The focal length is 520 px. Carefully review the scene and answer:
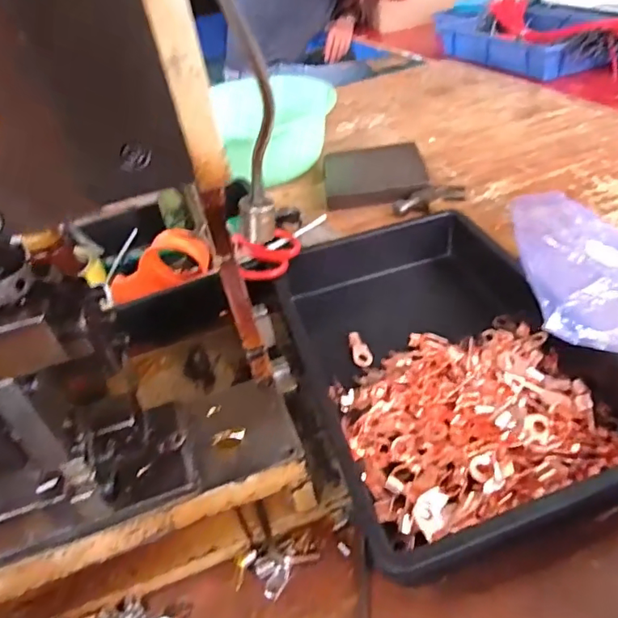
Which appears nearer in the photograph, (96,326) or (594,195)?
(96,326)

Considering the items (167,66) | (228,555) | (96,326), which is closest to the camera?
(167,66)

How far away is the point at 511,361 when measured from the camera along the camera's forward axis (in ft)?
1.502

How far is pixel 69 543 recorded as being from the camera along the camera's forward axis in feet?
1.119

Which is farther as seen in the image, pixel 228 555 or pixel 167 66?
pixel 228 555

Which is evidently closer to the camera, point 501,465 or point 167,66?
point 167,66

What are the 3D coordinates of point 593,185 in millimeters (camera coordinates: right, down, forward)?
(417, -181, 725)

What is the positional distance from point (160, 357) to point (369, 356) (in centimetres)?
21.9

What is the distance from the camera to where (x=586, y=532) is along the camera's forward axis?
1.214 feet

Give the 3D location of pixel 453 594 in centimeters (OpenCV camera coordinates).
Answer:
(9.7, 18.9, 35.1)

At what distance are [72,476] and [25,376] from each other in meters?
0.089

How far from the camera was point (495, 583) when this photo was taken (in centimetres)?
35.1

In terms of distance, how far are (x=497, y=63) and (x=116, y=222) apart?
1001 mm

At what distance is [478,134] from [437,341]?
1.942ft

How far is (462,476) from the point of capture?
1.309 feet

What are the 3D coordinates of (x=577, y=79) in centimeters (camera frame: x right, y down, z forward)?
(60.1, -51.4, 109.7)

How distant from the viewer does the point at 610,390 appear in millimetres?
423

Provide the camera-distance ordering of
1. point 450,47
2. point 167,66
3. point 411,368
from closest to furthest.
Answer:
point 167,66 < point 411,368 < point 450,47

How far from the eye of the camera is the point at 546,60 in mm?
1109

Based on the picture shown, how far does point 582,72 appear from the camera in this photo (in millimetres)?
1102

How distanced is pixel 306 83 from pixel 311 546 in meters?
0.650

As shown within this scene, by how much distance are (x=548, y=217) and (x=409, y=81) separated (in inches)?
32.25

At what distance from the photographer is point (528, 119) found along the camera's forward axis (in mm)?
955
